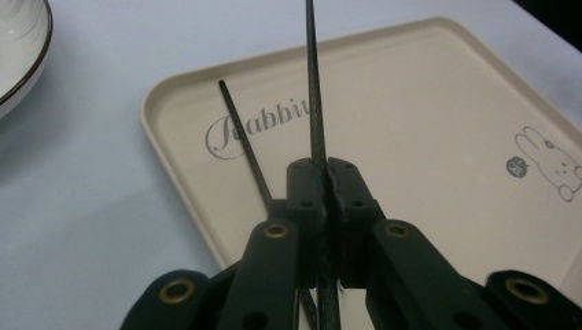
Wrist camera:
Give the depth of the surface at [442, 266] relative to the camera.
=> The surface at [442, 266] sits about 0.06 meters away.
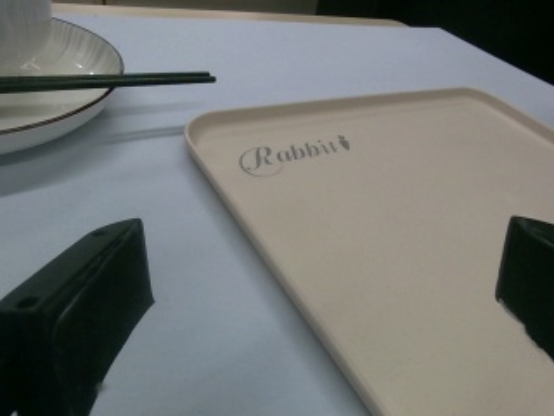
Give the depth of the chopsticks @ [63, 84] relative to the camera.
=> The chopsticks @ [63, 84] sits about 0.22 meters away.
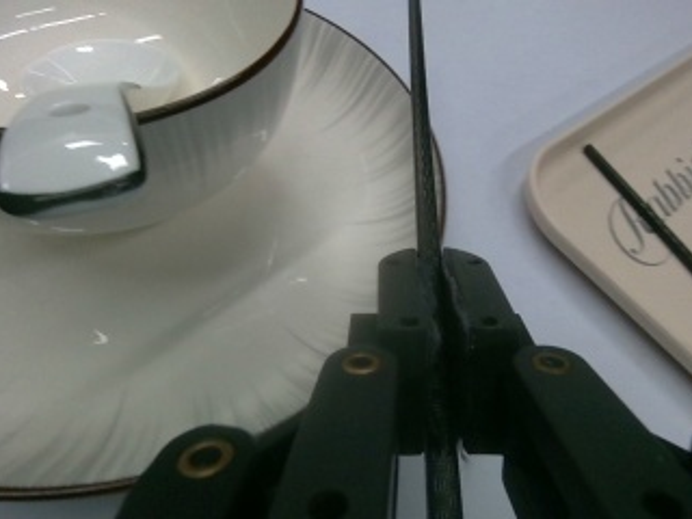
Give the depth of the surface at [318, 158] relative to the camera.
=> The surface at [318, 158] sits about 0.18 meters away.
